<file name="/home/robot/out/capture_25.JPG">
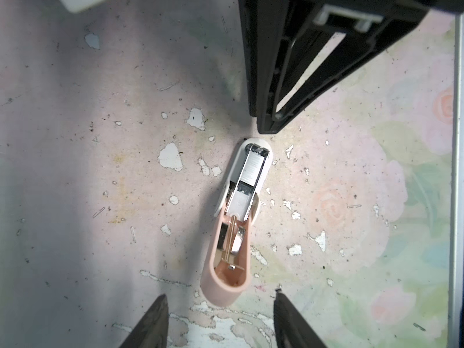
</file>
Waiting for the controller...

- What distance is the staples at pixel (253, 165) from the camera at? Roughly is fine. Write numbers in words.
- fifteen centimetres
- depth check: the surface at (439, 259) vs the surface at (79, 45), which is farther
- the surface at (439, 259)
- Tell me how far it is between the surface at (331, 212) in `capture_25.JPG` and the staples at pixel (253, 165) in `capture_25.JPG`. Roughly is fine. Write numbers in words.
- eight centimetres
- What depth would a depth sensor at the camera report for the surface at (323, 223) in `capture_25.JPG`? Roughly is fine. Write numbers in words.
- seventeen centimetres
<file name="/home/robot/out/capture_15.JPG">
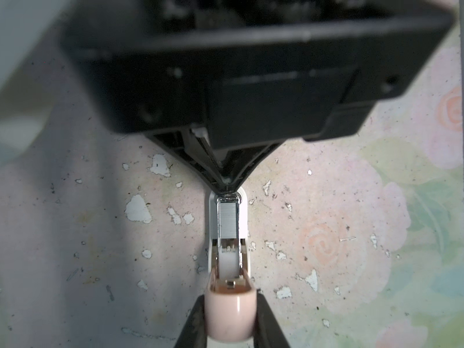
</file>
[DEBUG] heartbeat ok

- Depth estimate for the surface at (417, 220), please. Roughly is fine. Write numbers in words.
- fifteen centimetres
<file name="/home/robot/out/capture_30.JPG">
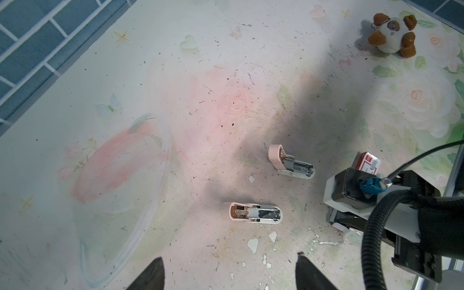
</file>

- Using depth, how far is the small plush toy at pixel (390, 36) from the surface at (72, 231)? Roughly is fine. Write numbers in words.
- sixty-seven centimetres
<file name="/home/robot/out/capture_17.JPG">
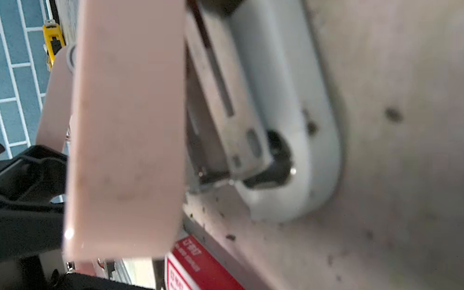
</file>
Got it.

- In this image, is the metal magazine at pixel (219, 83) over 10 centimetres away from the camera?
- no
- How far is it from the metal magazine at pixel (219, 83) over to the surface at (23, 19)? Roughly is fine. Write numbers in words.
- seventy centimetres
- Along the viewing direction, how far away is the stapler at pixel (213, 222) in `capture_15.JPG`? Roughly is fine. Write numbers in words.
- fourteen centimetres
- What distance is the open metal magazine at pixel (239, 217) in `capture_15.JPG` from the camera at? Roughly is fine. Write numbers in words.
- thirteen centimetres
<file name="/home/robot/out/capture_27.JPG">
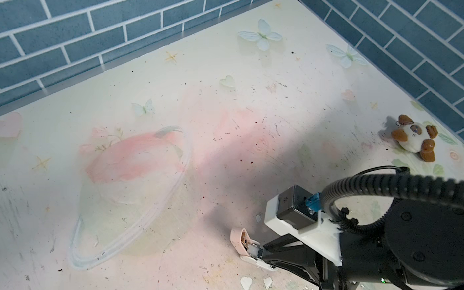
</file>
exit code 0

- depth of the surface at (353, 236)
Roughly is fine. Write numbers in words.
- twenty-four centimetres
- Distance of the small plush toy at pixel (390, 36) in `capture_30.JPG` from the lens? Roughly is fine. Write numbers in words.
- thirty-eight centimetres
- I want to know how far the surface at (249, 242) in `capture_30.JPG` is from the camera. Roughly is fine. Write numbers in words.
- twenty-seven centimetres
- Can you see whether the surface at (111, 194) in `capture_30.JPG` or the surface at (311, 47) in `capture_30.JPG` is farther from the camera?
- the surface at (311, 47) in `capture_30.JPG`
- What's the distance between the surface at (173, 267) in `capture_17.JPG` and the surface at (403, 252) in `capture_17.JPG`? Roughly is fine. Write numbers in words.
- eight centimetres
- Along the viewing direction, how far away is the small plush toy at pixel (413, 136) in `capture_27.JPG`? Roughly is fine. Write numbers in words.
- fifty-four centimetres
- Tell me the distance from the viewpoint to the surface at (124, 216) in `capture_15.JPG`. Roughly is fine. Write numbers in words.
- fourteen centimetres
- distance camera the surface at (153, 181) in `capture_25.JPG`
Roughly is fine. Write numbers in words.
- fifteen centimetres
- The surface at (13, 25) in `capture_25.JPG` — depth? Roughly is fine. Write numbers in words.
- fourteen centimetres
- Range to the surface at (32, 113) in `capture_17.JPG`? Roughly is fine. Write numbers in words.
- sixty-three centimetres
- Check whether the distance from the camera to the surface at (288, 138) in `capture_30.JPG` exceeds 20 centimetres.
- yes
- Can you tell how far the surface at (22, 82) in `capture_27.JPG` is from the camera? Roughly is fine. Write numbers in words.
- thirty-eight centimetres
